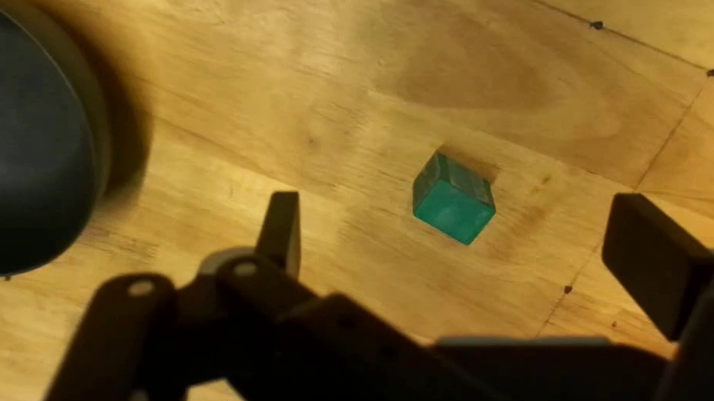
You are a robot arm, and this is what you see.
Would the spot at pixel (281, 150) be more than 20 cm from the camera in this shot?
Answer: yes
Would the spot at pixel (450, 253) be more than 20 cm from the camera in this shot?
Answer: yes
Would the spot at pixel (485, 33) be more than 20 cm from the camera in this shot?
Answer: yes
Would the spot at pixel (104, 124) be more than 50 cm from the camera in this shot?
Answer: no
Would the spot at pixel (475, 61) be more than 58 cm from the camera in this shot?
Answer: no
